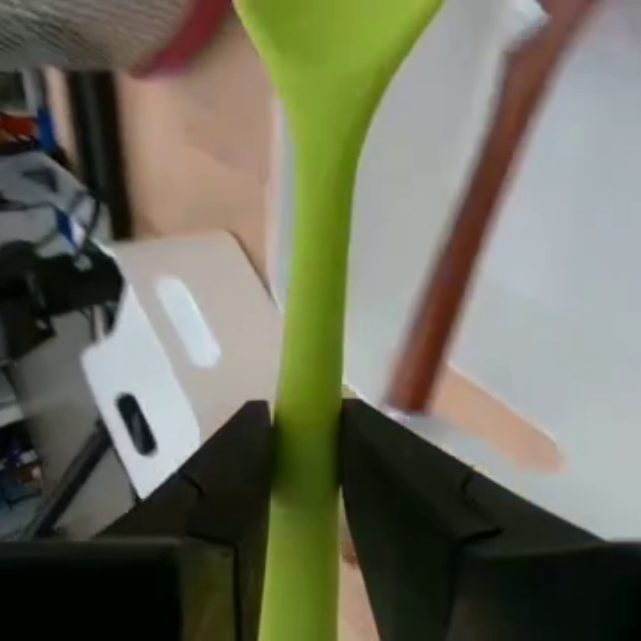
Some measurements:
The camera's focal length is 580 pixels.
The gripper won't move. Which way, right or left in this image, does the brown spoon near (476, 212) have to travel to get in line with it?
left
Hey, is the green spoon near (323, 212) at most 2 cm away from the gripper's fingertips if you measure in a straight line?
no
